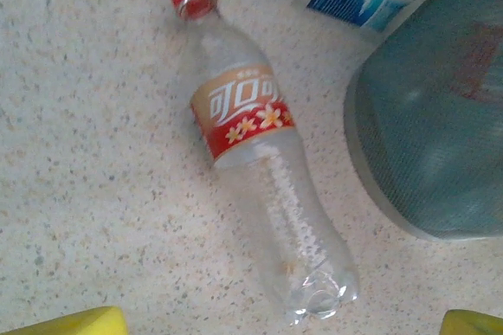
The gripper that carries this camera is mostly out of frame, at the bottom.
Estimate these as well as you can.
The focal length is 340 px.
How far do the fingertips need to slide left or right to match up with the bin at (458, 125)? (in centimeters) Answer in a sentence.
Compared with the fingertips, the bin at (458, 125) sits off to the side by 11.7 cm to the right.

